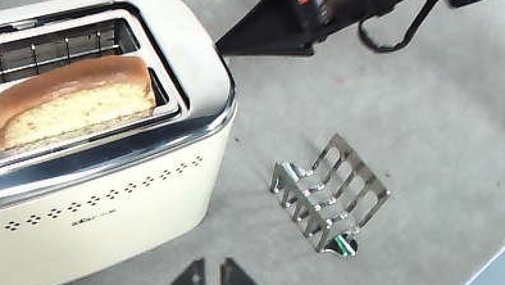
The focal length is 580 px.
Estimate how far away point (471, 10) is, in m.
0.78
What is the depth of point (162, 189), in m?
0.42
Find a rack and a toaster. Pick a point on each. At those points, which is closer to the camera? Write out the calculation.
Rack: at (328, 190), depth ≈ 59.6 cm
Toaster: at (51, 217), depth ≈ 38.1 cm
Depths: 38.1 < 59.6
Answer: toaster
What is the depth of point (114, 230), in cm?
44.0
